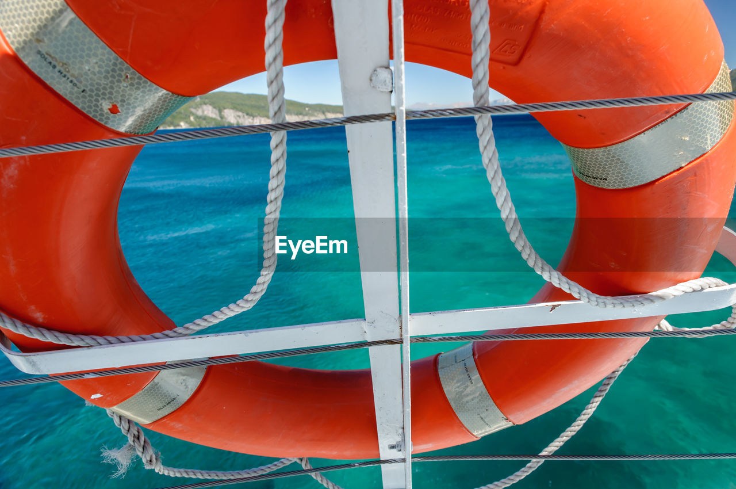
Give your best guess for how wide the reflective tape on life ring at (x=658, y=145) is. 4.1 centimetres.
